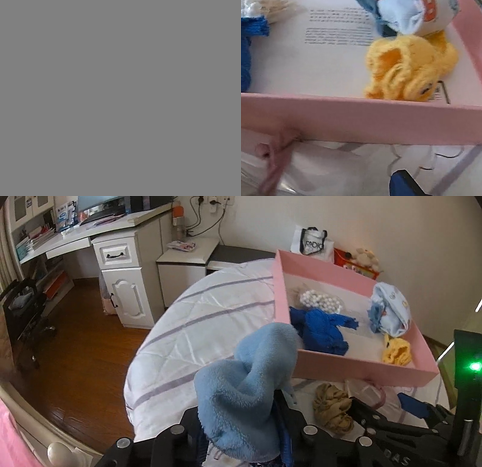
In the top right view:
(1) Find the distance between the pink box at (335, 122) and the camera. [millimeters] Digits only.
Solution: 114
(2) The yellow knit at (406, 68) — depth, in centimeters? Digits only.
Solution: 11.3
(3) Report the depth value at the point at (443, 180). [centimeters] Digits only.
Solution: 13.1
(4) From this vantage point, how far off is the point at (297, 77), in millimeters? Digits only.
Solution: 159
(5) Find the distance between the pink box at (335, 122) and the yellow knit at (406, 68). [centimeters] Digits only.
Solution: 4.7
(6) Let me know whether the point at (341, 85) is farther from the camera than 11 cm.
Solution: Yes.
